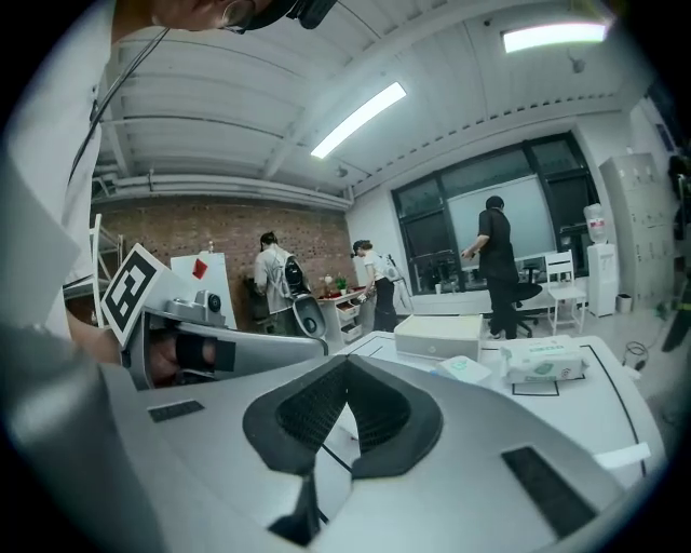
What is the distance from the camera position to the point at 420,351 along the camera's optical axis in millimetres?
411

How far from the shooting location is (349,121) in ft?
4.013

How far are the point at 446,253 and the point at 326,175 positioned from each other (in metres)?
2.472

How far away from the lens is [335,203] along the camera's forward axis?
295.6 centimetres

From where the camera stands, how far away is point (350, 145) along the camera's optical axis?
78.24 inches

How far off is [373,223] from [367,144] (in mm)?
1446

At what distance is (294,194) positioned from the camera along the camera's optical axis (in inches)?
93.14

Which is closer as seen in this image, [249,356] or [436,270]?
[249,356]

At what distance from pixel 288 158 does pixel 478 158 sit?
117.35 inches

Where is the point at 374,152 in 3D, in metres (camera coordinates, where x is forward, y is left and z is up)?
(2.216, -0.434, 1.910)

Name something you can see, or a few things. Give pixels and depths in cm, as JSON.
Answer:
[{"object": "brick wall", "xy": [217, 232], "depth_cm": 180.6}]

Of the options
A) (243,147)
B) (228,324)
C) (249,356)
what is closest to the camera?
(249,356)

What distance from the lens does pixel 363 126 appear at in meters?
1.669

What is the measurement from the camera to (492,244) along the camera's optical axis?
1.178 m

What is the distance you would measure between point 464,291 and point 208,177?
3979 millimetres

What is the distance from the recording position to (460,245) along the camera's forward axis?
2.344 m

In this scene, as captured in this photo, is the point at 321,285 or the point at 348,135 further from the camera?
the point at 321,285

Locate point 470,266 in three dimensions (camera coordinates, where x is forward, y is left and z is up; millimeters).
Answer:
(2273, -1996, 124)
